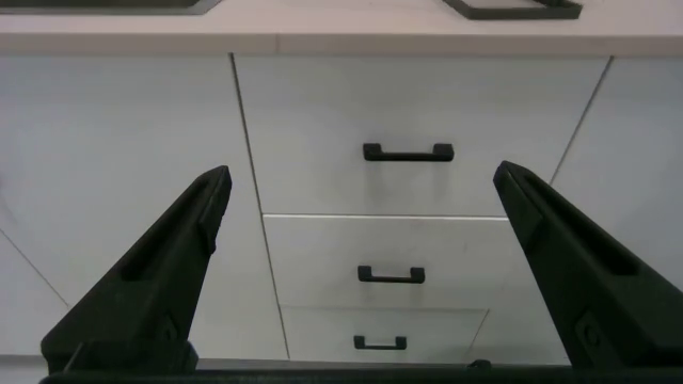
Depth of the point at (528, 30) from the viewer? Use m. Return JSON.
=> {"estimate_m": 0.305}
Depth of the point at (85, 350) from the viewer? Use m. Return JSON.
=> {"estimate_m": 0.061}
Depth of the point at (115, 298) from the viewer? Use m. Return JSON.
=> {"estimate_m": 0.073}
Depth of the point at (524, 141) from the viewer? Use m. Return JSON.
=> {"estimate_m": 0.378}
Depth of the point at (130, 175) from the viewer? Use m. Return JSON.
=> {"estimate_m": 0.405}
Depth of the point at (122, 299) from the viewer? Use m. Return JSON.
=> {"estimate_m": 0.073}
